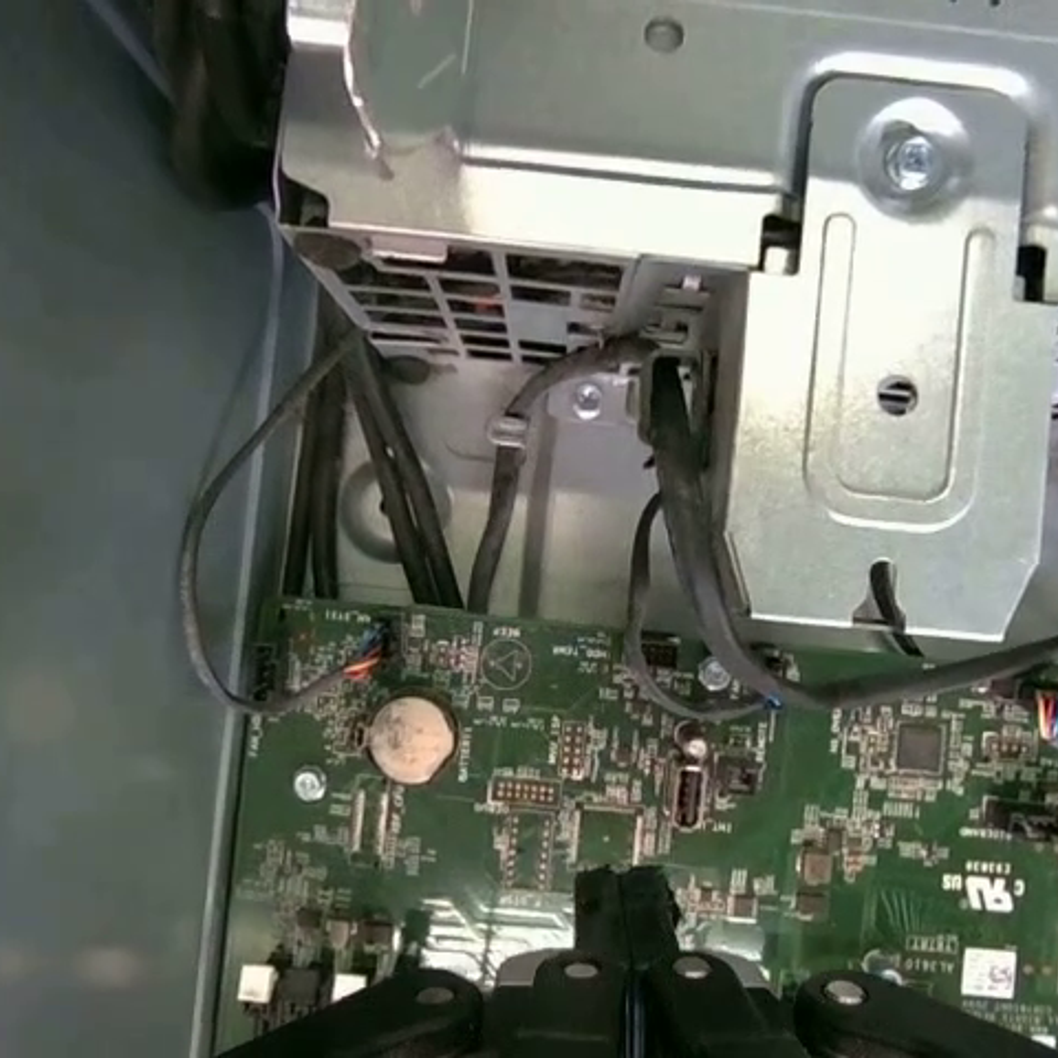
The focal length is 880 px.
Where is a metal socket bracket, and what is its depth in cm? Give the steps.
Pixel: (887, 406)
Opposite edges: (872, 565), (906, 83)
Size in pixels = √((906 - 872)² + (565 - 83)²) = 483 px
True size ≈ 7.3 cm
Depth = focal length · true size / size in pixels = 880 · 7.3 / 483 = 13.3 cm
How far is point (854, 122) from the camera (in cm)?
13.2
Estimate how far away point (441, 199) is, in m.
0.133
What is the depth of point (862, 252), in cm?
13.2
